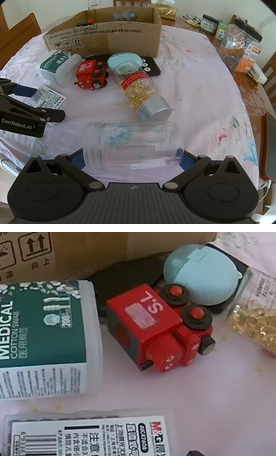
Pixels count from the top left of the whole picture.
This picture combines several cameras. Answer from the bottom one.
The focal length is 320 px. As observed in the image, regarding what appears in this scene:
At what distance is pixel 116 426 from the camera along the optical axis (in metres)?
0.150

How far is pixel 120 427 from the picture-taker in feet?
0.493

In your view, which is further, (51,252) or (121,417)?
(51,252)

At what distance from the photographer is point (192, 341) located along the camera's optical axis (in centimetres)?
17.1

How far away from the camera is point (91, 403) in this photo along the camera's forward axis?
0.167 m

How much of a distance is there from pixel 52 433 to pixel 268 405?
127 millimetres

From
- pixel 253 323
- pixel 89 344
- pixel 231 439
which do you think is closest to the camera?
pixel 89 344

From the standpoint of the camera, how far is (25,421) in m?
0.146

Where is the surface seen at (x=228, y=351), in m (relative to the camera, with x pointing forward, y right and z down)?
(0.203, 0.059, 0.004)

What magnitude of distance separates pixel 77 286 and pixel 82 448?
0.084 meters

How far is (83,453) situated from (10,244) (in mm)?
125

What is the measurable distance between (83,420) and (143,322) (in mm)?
61

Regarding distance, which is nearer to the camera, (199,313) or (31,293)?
(31,293)

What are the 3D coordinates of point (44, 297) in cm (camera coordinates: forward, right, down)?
(15.7, -4.7, -2.5)

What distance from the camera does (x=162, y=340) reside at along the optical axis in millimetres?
172

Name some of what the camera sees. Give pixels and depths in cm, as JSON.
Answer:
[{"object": "light-blue round case", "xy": [203, 276], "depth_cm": 20.1}, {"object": "red toy train", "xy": [157, 331], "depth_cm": 17.1}, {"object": "cotton swab box", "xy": [25, 340], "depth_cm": 13.8}]

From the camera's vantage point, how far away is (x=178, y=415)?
0.170 meters

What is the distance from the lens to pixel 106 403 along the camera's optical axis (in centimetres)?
16.9
